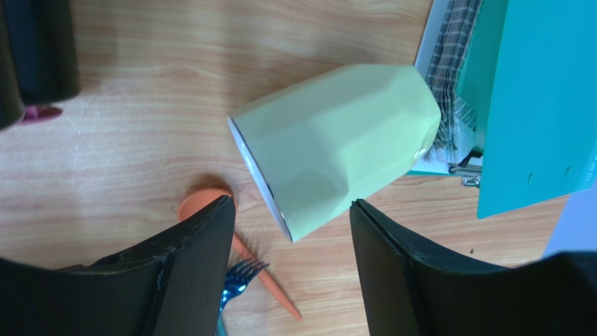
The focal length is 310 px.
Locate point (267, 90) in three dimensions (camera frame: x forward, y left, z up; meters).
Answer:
(0.210, 0.021, 0.053)

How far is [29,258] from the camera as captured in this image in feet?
0.664

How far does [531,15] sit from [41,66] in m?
0.257

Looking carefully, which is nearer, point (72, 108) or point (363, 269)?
point (363, 269)

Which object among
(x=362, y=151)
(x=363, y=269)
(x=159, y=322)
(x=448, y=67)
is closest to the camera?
(x=159, y=322)

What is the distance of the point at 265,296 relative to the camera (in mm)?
276

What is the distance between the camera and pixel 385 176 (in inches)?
6.39

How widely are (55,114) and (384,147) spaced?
162 millimetres

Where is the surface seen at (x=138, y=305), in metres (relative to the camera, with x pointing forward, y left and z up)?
(0.060, 0.032, -0.027)

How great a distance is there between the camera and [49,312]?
4.2cm

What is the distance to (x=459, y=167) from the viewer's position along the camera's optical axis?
26.8 centimetres

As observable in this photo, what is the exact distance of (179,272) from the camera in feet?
0.262

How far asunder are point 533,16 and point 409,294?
0.654 feet

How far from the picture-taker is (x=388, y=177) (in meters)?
0.164

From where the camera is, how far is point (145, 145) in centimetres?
19.9

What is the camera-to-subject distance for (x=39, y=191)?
7.46 inches

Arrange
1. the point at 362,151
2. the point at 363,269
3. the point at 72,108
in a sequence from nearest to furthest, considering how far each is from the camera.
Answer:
the point at 363,269, the point at 362,151, the point at 72,108

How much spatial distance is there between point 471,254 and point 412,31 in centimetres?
25.3

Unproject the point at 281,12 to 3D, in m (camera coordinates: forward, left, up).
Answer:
(0.194, 0.011, 0.099)

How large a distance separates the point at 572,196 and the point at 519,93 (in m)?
0.256

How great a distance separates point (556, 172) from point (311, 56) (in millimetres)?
230

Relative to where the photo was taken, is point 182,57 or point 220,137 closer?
point 182,57
